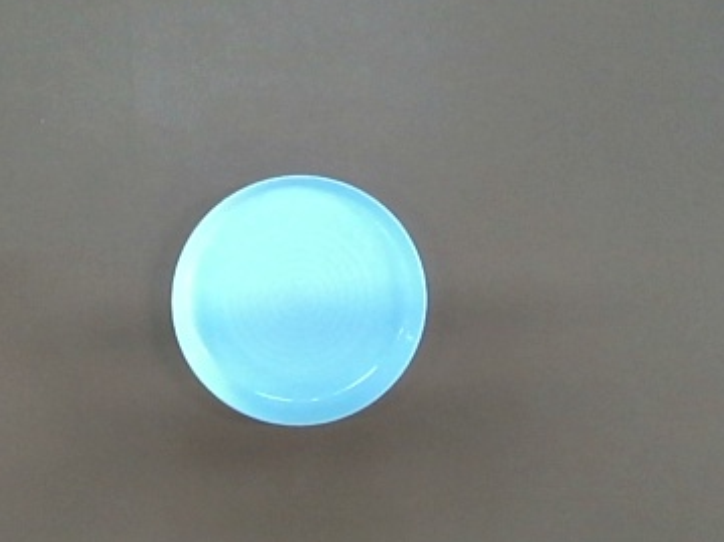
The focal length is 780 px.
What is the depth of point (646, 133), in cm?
56.3
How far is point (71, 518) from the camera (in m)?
0.615
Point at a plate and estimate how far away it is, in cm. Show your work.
Position in the image: (299, 289)
Endpoints: (172, 300), (426, 300)
Size in pixels = 426 − 172 = 254 px
Actual size ≈ 18.6 cm
Depth = focal length × actual size ÷ size in pixels = 780 × 18.6 ÷ 254 = 57.1 cm
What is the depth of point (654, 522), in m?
0.614
